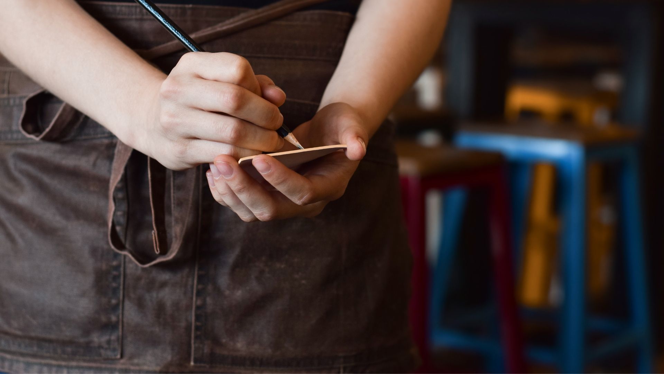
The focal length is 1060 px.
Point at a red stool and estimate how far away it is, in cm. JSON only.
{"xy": [442, 179], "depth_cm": 241.9}
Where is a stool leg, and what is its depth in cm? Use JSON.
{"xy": [635, 259], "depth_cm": 277.8}
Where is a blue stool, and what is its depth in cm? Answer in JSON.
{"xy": [574, 232], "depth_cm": 259.7}
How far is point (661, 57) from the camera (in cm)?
293.3
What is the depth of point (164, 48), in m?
1.58
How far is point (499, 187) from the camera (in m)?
2.55
